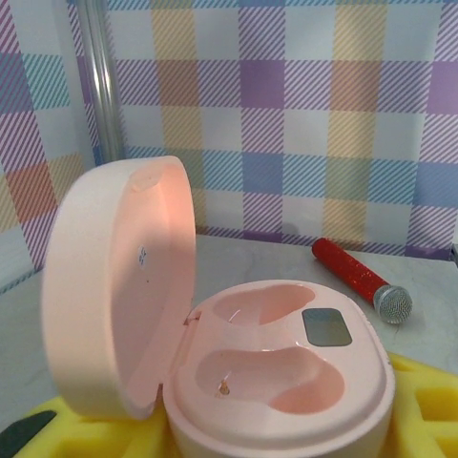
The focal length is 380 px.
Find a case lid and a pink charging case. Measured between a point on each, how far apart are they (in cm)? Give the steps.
Case lid: pixel (109, 326), depth ≈ 4.8 cm
Pink charging case: pixel (275, 369), depth ≈ 6.6 cm
Offset across the image ≈ 2.5 cm
Depth offset = 6.6 − 4.8 = 1.8 cm
Total distance = √(offset across the image² + depth offset²) = √(2.5² + 1.8²) = 3.1 cm
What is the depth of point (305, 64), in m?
0.693
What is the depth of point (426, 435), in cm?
5.6
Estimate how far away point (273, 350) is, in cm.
6.7
